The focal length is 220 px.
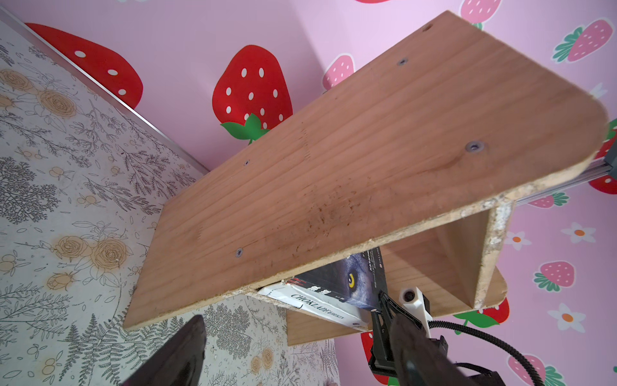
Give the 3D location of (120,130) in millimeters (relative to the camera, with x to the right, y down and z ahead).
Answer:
(-318, -121, 382)

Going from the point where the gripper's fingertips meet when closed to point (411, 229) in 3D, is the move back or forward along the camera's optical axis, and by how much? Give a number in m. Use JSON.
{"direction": "forward", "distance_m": 0.053}

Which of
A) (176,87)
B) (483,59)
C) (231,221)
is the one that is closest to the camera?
(483,59)

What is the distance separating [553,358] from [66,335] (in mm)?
969

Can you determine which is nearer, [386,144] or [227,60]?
[386,144]

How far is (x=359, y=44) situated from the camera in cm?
39.3

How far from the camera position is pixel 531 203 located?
0.708 metres

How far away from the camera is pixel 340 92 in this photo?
25.8cm

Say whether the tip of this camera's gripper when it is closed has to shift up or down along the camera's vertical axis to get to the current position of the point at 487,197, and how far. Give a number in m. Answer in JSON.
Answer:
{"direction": "up", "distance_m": 0.054}

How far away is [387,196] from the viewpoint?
6.41 inches

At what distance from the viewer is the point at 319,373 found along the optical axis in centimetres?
63.0

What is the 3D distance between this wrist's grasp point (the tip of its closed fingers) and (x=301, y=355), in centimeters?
59.9

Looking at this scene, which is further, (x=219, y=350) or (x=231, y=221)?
(x=219, y=350)

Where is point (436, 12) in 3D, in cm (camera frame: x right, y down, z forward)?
(23.3, -30.2, 36.6)

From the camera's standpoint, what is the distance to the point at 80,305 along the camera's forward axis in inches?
10.27

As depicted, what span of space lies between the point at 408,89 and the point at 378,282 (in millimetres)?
254

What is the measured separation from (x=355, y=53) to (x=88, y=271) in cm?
52.6

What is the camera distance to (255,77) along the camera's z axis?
41.8 centimetres

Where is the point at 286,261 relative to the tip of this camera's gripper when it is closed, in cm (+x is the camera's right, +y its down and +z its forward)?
(-1.1, -0.3, 9.4)

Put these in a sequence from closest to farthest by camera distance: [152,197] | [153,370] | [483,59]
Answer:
1. [153,370]
2. [483,59]
3. [152,197]

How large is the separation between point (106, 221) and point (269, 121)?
0.337m

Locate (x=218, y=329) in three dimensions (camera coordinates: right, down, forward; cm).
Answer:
(-15.2, 22.2, 40.6)

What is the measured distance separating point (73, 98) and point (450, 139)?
1.671 feet

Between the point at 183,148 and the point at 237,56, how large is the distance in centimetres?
23.9

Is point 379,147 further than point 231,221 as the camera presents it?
No

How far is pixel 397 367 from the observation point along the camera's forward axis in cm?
8.7

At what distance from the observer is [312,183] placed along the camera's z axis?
0.213 metres
